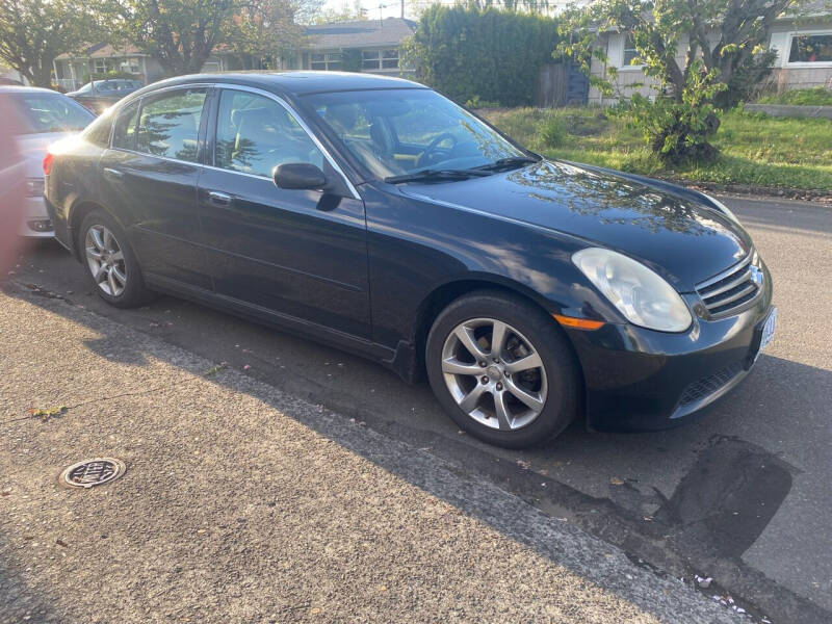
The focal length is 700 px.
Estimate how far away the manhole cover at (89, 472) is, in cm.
323.6
